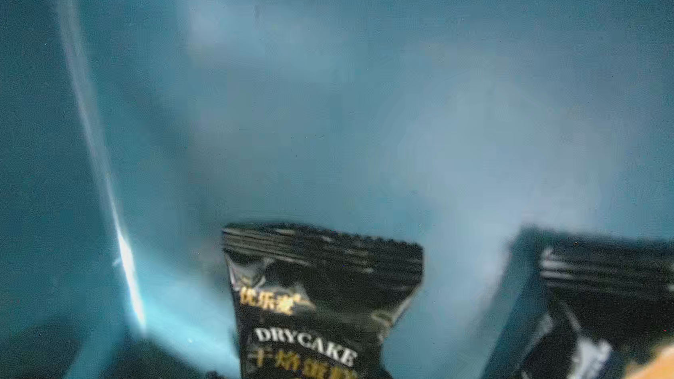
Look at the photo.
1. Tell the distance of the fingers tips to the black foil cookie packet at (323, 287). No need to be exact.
Around 4 centimeters.
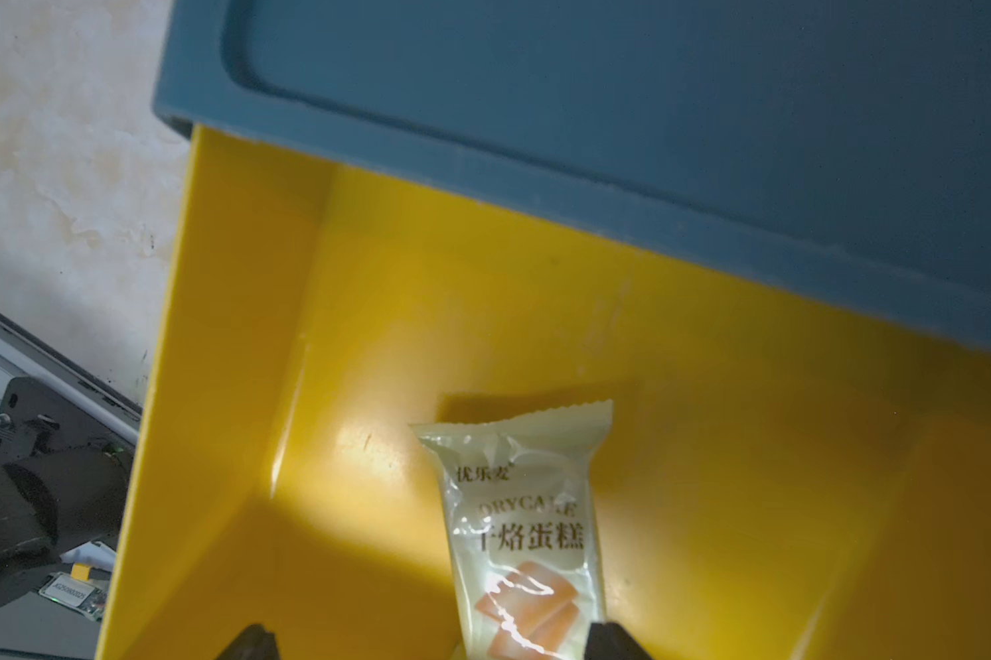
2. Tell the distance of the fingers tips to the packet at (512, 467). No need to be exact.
Around 5 centimeters.
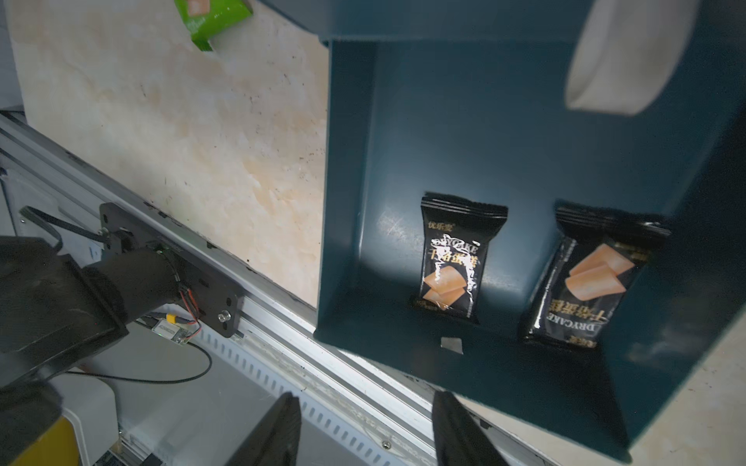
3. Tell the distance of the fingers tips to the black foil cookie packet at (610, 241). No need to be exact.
Around 15 centimeters.
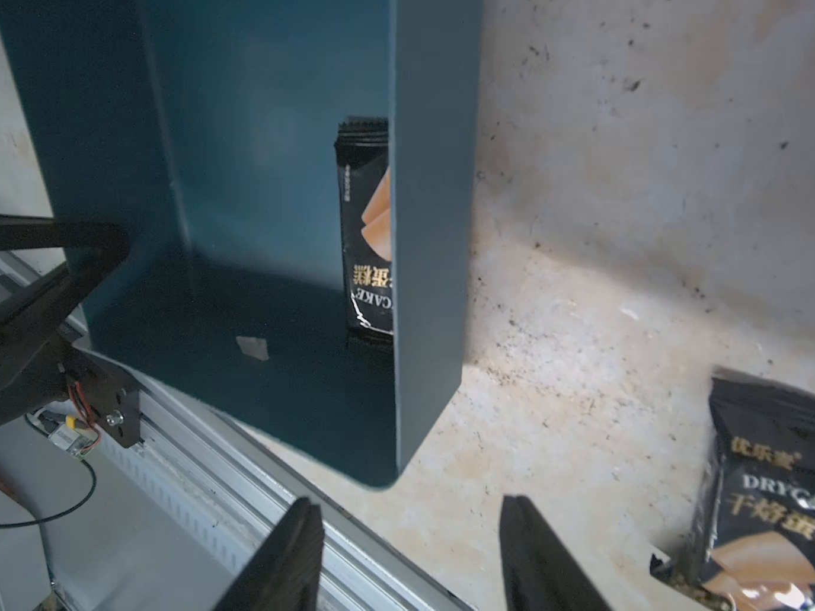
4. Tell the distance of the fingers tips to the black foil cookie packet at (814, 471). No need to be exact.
Around 12 centimeters.
